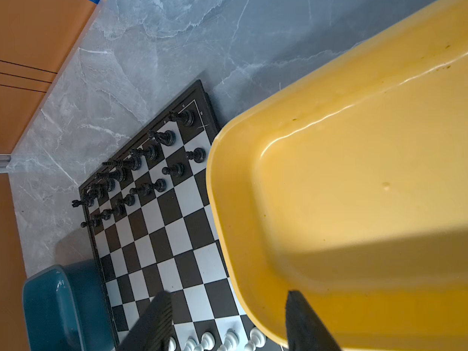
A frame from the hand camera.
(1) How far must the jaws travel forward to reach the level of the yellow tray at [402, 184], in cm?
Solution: 9.7
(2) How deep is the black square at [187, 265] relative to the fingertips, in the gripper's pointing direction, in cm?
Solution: 15.2
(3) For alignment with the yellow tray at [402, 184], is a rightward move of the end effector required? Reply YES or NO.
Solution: YES
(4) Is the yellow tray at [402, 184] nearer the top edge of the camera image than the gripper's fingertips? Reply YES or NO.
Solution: YES
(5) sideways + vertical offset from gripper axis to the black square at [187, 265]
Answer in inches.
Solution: left 1.8, then down 5.9
